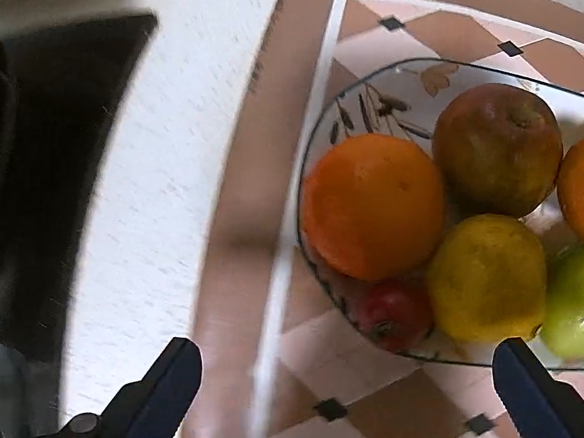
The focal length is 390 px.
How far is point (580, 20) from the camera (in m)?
0.236
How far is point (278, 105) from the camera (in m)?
0.221
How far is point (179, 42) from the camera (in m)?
0.233
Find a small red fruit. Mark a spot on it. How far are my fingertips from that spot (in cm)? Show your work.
Where the fingertips would meet: at (346, 331), depth ≈ 13.1 cm
Small red fruit: at (393, 316), depth ≈ 15.5 cm
Ahead = object depth - fingertip depth = 15.5 - 13.1 = 2.4 cm
Right of the fingertips ≈ 1.9 cm
Down from the fingertips ≈ 0.0 cm
Distance = sqrt(ahead^2 + right^2 + down^2) = sqrt(2.4^2 + 1.9^2 + 0.0^2) = 3.1 cm
